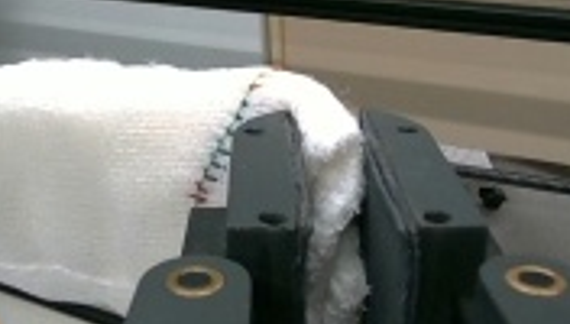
(1) Need depth of the black horizontal bar near (x=555, y=17) from the camera. Roughly is fine.
Solution: 0.9 m from the camera.
(2) Is the towel near (x=69, y=166) less than 0.4 m out from the lens?
Solution: Yes
(3) Please determine whether the point at (x=244, y=85) is closer to the camera than the point at (x=341, y=66).
Solution: Yes
